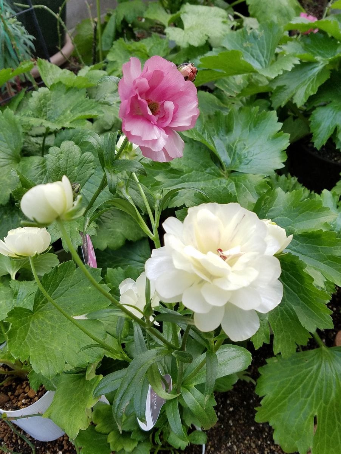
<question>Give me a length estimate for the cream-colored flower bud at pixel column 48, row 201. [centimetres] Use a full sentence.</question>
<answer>From one end to the other, the cream-colored flower bud at pixel column 48, row 201 is roughly 3.0 centimetres.</answer>
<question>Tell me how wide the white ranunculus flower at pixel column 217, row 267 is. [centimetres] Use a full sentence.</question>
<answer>The estimated width of the white ranunculus flower at pixel column 217, row 267 is 8.0 centimetres.</answer>
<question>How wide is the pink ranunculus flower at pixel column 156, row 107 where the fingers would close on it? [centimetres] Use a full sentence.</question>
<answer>The width across the pink ranunculus flower at pixel column 156, row 107 works out to 7.2 centimetres.</answer>
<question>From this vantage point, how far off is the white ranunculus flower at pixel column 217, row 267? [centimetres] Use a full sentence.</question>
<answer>Relative to the camera, the white ranunculus flower at pixel column 217, row 267 sits at a depth of 31.7 centimetres.</answer>
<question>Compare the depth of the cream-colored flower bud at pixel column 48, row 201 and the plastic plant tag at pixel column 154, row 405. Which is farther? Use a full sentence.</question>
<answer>Of the cream-colored flower bud at pixel column 48, row 201 and the plastic plant tag at pixel column 154, row 405, the more remote from the camera is the plastic plant tag.</answer>
